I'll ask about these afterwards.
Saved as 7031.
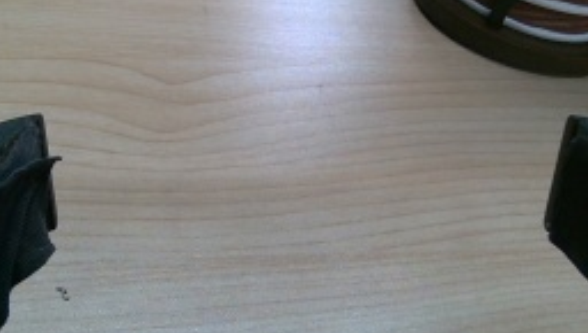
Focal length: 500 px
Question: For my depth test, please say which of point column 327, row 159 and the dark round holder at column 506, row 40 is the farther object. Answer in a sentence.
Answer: Ranking point column 327, row 159 and the dark round holder at column 506, row 40 by depth, the farther comes out as the dark round holder at column 506, row 40.

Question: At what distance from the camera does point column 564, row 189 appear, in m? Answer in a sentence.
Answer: The depth of point column 564, row 189 is 0.093 m.

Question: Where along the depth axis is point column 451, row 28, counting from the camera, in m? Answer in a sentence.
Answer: Along the camera's viewing axis, point column 451, row 28 is 0.234 m out.

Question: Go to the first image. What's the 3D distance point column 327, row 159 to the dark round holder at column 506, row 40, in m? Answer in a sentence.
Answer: The distance separating point column 327, row 159 and the dark round holder at column 506, row 40 is roughly 0.109 m.

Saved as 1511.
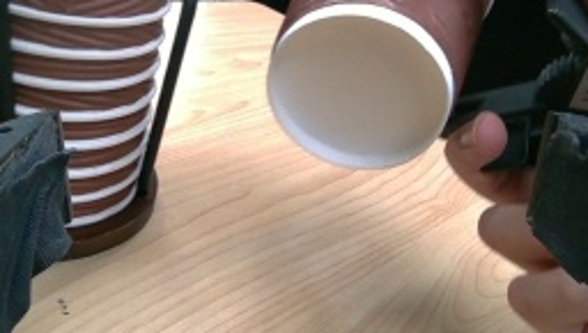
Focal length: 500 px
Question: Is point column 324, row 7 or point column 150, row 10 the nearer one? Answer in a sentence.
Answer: Of point column 150, row 10 and point column 324, row 7, the one nearer the lens is point column 324, row 7.

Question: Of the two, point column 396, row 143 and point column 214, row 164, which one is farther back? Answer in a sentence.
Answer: Of the two, point column 396, row 143 and point column 214, row 164, the farther is point column 214, row 164.

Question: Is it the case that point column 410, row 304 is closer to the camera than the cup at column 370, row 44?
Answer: no

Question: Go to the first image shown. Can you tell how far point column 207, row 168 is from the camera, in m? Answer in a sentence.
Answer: Seen from the camera, point column 207, row 168 lies at a depth of 0.160 m.

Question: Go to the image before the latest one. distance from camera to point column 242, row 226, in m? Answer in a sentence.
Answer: The distance between the camera and point column 242, row 226 comes out to 0.149 m.

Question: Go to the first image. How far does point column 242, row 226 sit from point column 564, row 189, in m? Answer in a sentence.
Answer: Between point column 564, row 189 and point column 242, row 226, the distance is 0.085 m.

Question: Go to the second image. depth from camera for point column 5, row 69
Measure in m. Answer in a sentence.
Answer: The range from the camera to point column 5, row 69 is 0.172 m.

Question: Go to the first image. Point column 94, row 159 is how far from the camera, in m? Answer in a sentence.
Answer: The depth of point column 94, row 159 is 0.154 m.

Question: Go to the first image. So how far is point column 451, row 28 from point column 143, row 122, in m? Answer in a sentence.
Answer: A string stretched from point column 451, row 28 to point column 143, row 122 would measure 0.149 m.

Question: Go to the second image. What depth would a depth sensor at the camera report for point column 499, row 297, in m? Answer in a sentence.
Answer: Point column 499, row 297 lies at roughly 0.287 m from the camera.

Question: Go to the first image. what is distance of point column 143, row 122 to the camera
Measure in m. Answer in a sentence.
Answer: From where the picture was taken, point column 143, row 122 is about 0.168 m away.

